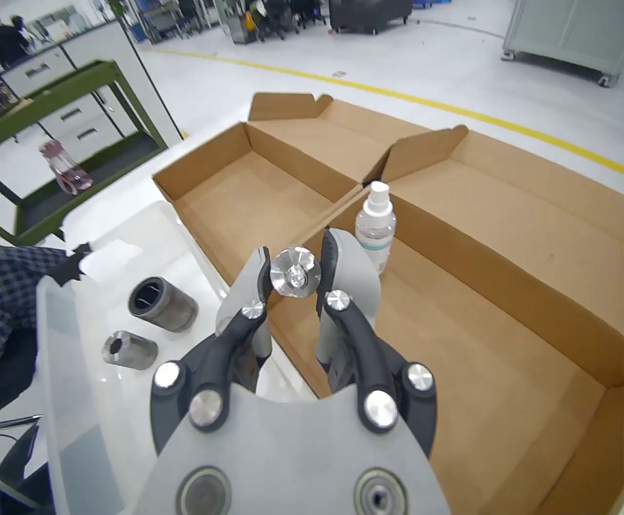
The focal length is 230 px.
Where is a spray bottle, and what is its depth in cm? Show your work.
Pixel: (375, 230)
Edge pixels: (355, 222), (394, 231)
Span in the image = √((394 − 355)² + (231 − 222)²) = 40 px
Actual span ≈ 4.1 cm
Depth = focal length × actual span / span in the image = 230 × 4.1 / 40 = 23.6 cm
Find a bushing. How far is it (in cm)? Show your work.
Pixel: (129, 349)
Edge pixels: (105, 342), (154, 360)
Span in the image = √((154 − 105)² + (360 − 342)²) = 52 px
Actual span ≈ 6.2 cm
Depth = focal length × actual span / span in the image = 230 × 6.2 / 52 = 27.4 cm
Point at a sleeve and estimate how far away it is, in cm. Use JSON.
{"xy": [163, 303], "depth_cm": 26.7}
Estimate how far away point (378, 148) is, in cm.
43.4
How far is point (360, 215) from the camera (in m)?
0.228
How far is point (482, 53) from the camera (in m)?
2.120
